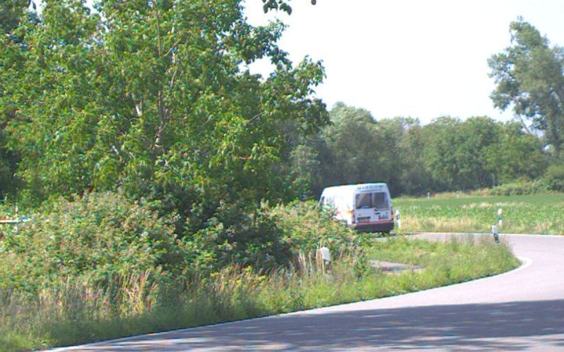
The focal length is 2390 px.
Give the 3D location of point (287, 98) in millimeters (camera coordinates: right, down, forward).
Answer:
(118, -1672, 52146)

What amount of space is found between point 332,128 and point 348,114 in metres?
0.62

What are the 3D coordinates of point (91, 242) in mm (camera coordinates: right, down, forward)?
(-3572, 1238, 44969)

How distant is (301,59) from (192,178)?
6.62 metres

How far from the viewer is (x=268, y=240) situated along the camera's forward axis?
52.9 metres

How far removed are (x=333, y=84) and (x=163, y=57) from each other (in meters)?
3.95

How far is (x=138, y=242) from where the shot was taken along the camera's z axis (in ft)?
153

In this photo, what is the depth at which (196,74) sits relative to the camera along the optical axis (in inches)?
2216

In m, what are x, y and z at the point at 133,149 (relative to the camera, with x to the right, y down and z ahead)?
(-3.53, -0.65, 57.21)

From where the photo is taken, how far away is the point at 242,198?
5363 cm

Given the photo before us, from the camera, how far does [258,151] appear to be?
51.3 meters

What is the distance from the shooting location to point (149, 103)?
54.9m

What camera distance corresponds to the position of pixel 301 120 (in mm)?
57474

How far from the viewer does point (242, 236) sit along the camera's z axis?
52.7 m

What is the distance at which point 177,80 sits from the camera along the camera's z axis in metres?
53.4
